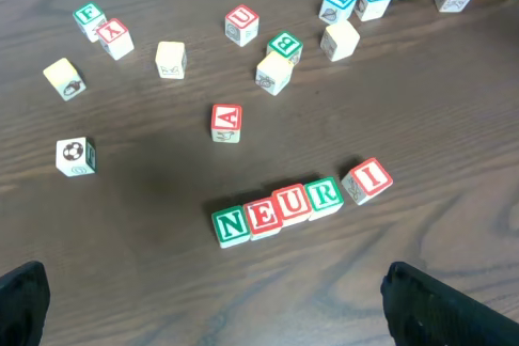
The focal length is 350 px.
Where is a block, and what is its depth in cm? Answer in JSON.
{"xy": [366, 181], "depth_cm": 32.4}
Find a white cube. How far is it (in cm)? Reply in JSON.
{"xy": [341, 37], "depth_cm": 39.1}
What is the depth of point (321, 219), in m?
0.343
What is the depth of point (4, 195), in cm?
36.6
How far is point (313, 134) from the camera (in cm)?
37.9
